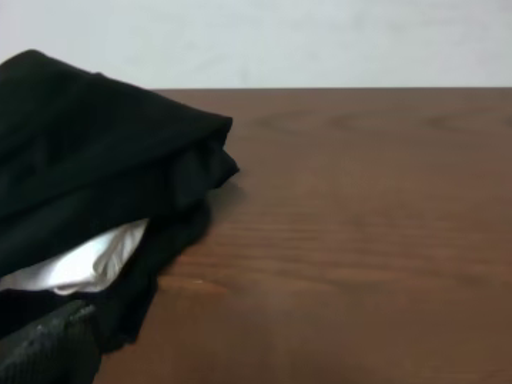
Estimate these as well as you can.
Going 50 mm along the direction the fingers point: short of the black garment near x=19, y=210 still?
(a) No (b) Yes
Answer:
(b) Yes
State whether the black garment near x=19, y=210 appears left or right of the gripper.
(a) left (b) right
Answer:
(a) left
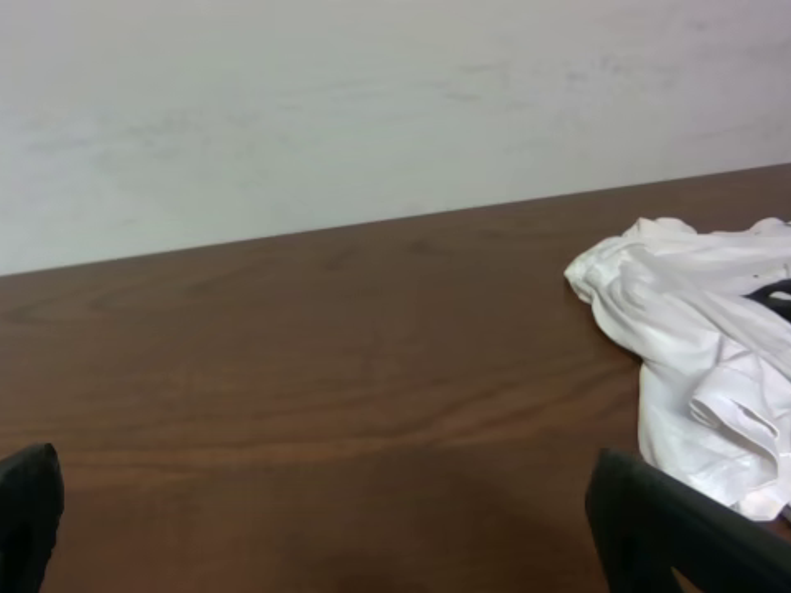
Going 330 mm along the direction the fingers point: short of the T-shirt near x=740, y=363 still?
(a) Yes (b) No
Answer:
(b) No
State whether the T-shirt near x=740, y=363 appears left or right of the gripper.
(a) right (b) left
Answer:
(a) right
